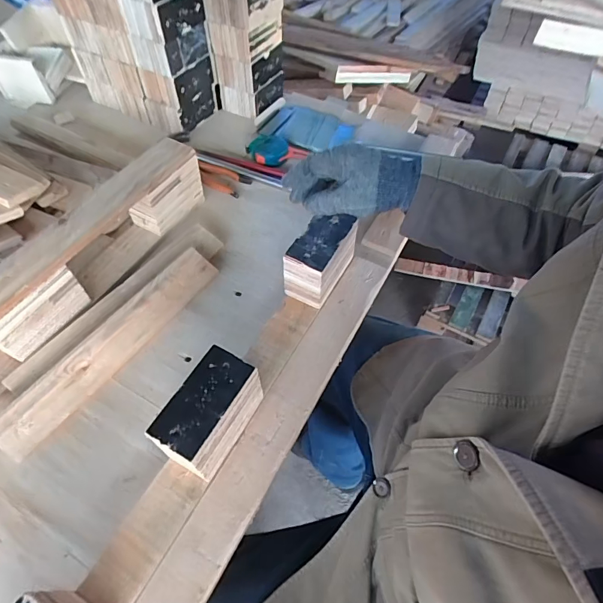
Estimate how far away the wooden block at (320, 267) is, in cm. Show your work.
Edges: (346, 215), (291, 297)
Physical size ≈ 14.3 cm
Size in pixels = sqrt((346 - 291)^2 + (297 - 215)^2) = 99 px
Focal length ≈ 410 px
Distance = focal length * physical size / size in pixels = 410 * 14.3 / 99 = 59.2 cm
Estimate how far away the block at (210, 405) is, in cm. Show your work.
Edges: (242, 360), (174, 461)
Physical size ≈ 13.8 cm
Size in pixels = sqrt((242 - 174)^2 + (461 - 360)^2) = 122 px
Distance = focal length * physical size / size in pixels = 410 * 13.8 / 122 = 46.4 cm
